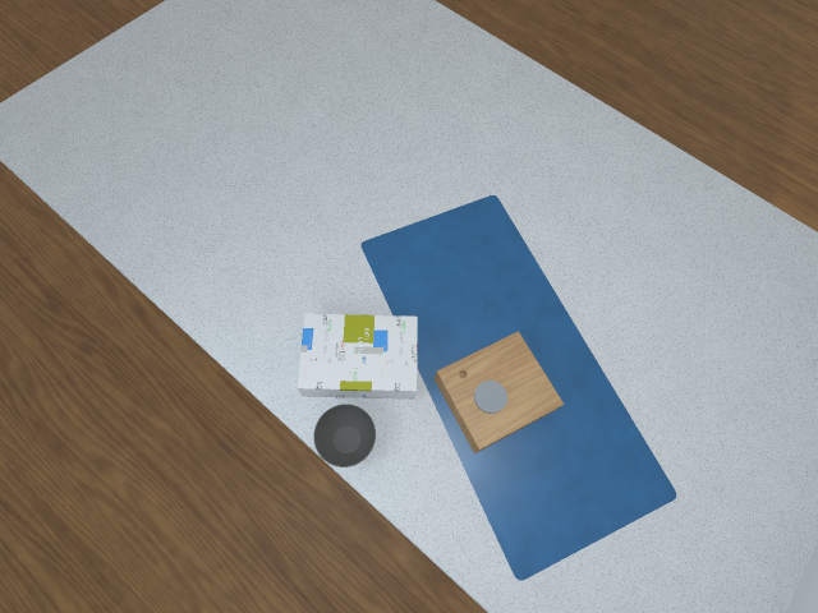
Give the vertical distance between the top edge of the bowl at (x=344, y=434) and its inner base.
~4.8 cm
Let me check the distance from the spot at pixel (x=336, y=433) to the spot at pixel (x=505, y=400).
~28.3 cm
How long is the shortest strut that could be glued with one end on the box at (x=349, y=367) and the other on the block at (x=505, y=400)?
~3.3 cm
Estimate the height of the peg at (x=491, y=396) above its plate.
~0.7 cm
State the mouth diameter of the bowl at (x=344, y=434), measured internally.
~9.5 cm
